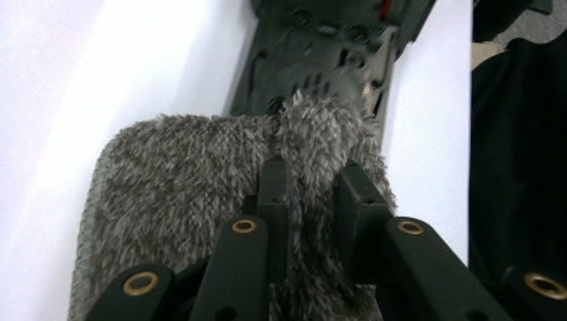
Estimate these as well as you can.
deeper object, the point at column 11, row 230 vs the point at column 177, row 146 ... The point at column 11, row 230
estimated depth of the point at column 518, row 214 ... 9.0 in
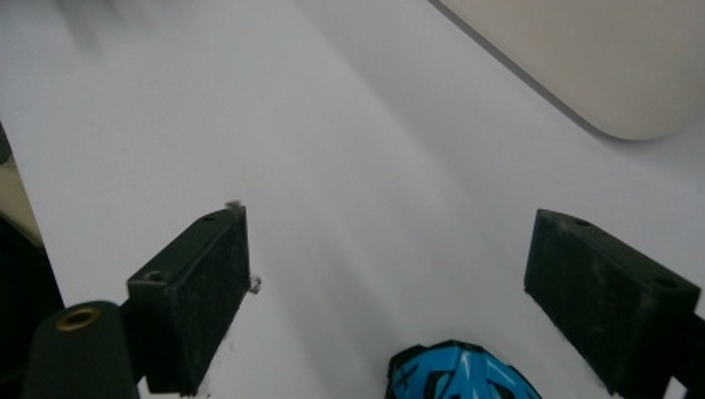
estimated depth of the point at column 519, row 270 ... 7.5 in
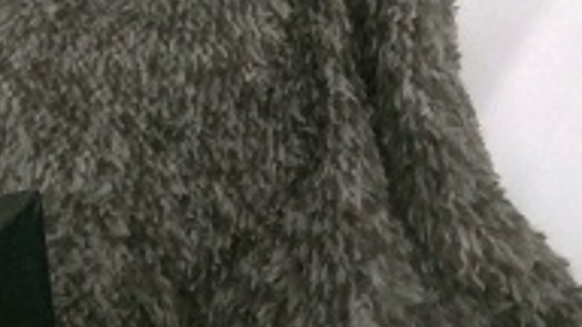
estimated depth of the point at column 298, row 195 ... 4.9 in
